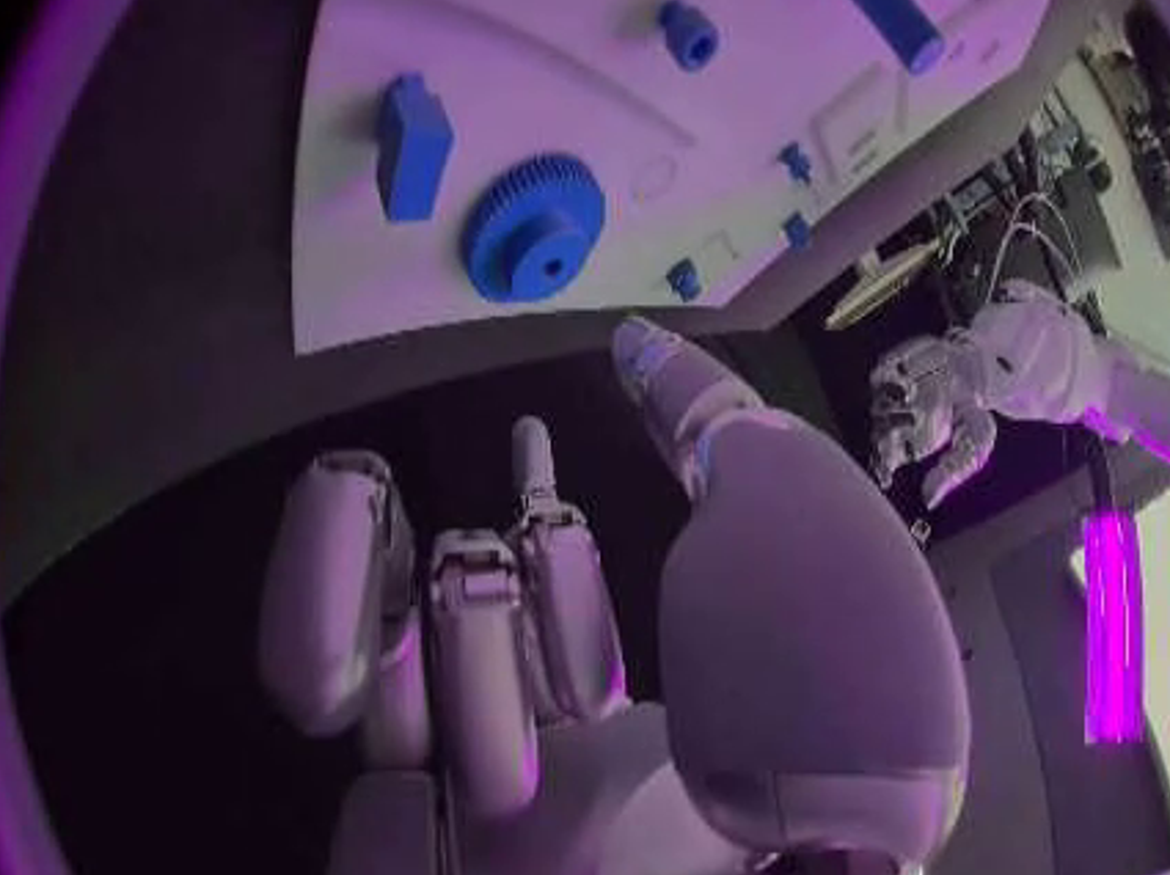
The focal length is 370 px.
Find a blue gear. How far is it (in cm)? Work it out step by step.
Position in the image: (535, 227)
Opposite edges: (476, 288), (591, 173)
Size in the image = √((591 − 476)² + (288 − 173)²) = 163 px
Physical size ≈ 5.7 cm
Depth = focal length × physical size / size in the image = 370 × 5.7 / 163 = 12.9 cm
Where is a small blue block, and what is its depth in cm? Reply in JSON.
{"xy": [411, 138], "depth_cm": 5.8}
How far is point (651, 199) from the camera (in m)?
0.17
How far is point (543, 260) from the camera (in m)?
0.13
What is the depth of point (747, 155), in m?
0.17
